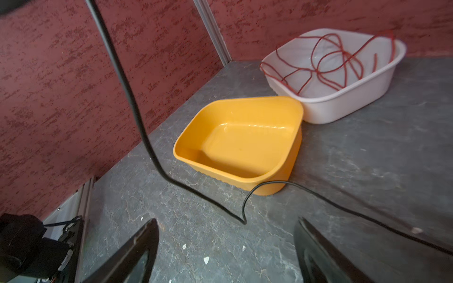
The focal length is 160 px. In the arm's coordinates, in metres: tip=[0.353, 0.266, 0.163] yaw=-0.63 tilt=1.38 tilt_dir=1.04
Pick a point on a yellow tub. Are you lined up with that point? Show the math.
Yellow tub: at (239, 140)
Going straight down, the gripper lands: below the image
Error right in the image ~ -0.023 m
Error up in the image ~ 0.227 m
Image right, in the arm's axes = (cos(yaw), sin(yaw)) = (cos(-0.63), sin(-0.63)) = (0.808, -0.589)
Image up, in the arm's axes = (-sin(yaw), cos(yaw)) = (0.589, 0.808)
Move = error right * image right + error up * image up = -0.023 * (0.808, -0.589) + 0.227 * (0.589, 0.808) = (0.115, 0.197) m
New position = tip + move = (0.353, 0.266) + (0.115, 0.197) = (0.468, 0.463) m
Length of the move = sqrt(0.115**2 + 0.197**2) = 0.228 m
Lined up (within 0.02 m)? 0.228 >= 0.02, so no
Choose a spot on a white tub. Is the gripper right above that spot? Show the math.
White tub: at (328, 104)
Going straight down, the gripper lands: below the image
Error right in the image ~ 0.136 m
Error up in the image ~ 0.172 m
Image right, in the arm's axes = (cos(yaw), sin(yaw)) = (cos(-0.63), sin(-0.63)) = (0.808, -0.589)
Image up, in the arm's axes = (-sin(yaw), cos(yaw)) = (0.589, 0.808)
Move = error right * image right + error up * image up = 0.136 * (0.808, -0.589) + 0.172 * (0.589, 0.808) = (0.211, 0.059) m
New position = tip + move = (0.353, 0.266) + (0.211, 0.059) = (0.564, 0.325) m
Length of the move = sqrt(0.211**2 + 0.059**2) = 0.219 m
Lined up (within 0.02 m)? 0.219 >= 0.02, so no
